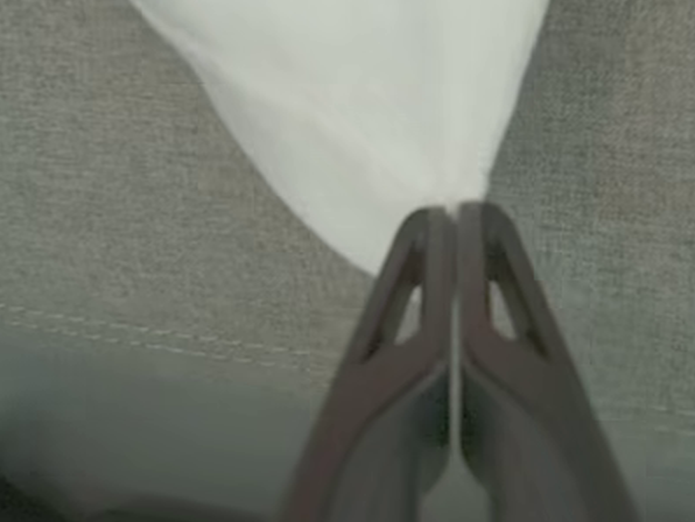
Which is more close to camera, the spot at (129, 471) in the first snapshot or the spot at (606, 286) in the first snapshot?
the spot at (606, 286) in the first snapshot

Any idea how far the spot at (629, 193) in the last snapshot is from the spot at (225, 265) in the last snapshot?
9.2 cm

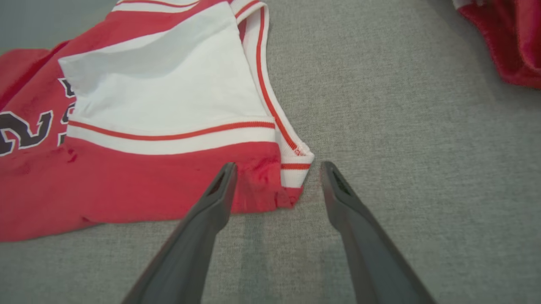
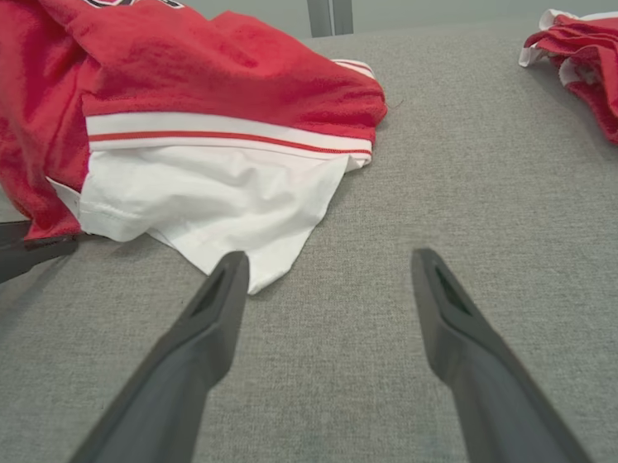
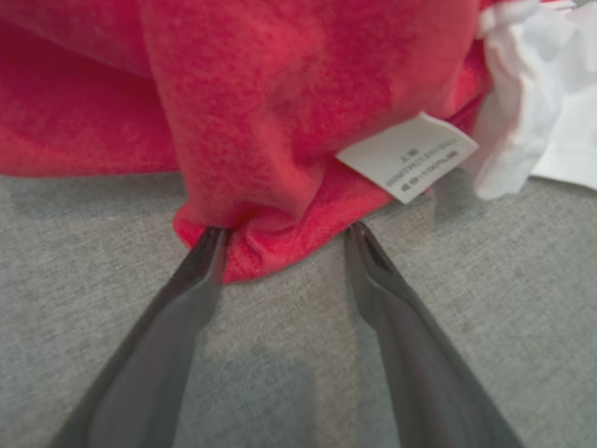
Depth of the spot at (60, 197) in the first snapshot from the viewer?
21.2 cm

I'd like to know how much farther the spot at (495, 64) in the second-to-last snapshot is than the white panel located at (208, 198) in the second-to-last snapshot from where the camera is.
9.6 cm

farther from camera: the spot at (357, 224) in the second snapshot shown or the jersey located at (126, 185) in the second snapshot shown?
the jersey located at (126, 185) in the second snapshot shown

